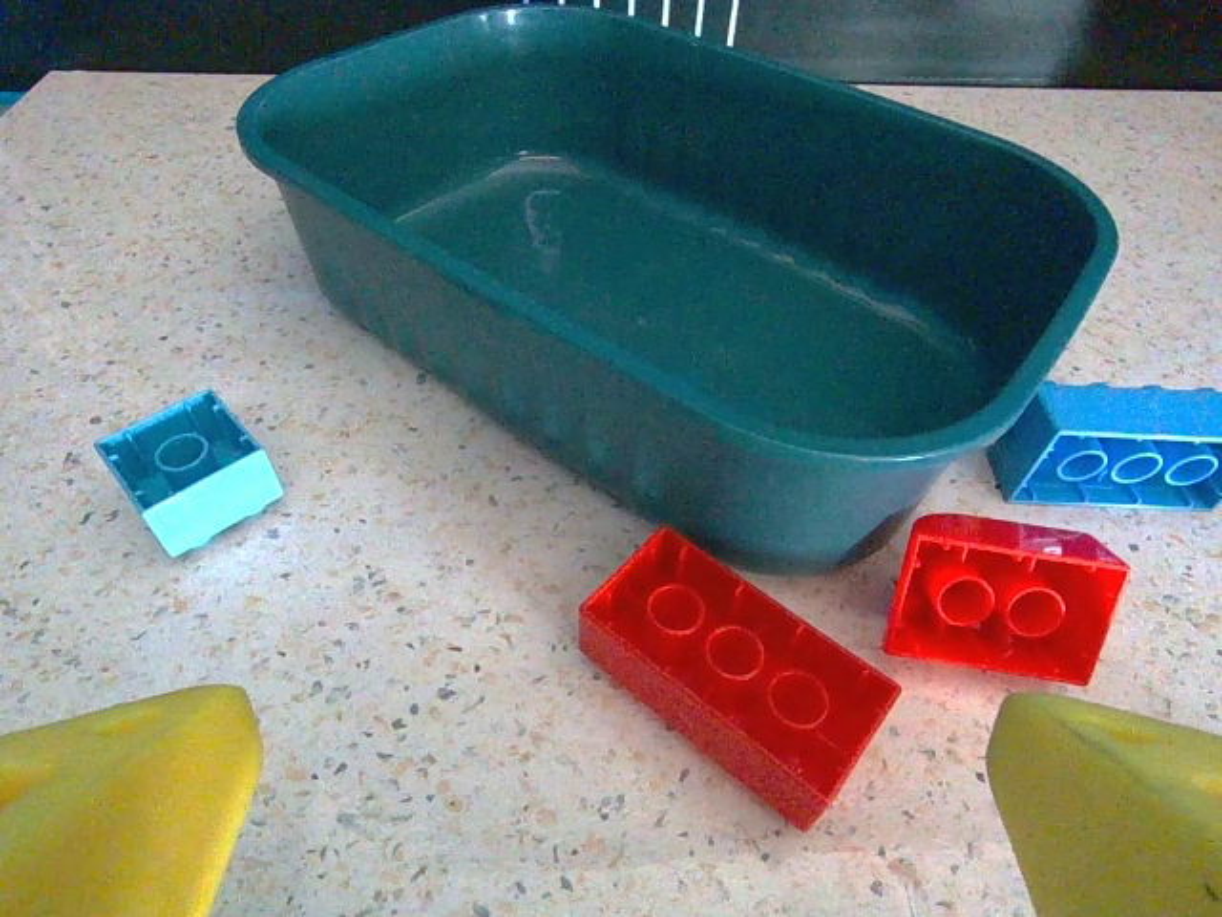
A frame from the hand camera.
far object the blue brick at (1117,449) vs the red six-stud brick at (736,669): The blue brick.
the red six-stud brick at (736,669) ↔ the blue brick at (1117,449) distance: 0.132 m.
the little light-blue brick at (188,472) → the red four-stud brick at (1007,598) length: 0.198 m.
the red four-stud brick at (1007,598) width, estimated: 0.047 m.
further back: the dark teal tub at (573,411) or the red four-stud brick at (1007,598): The dark teal tub.
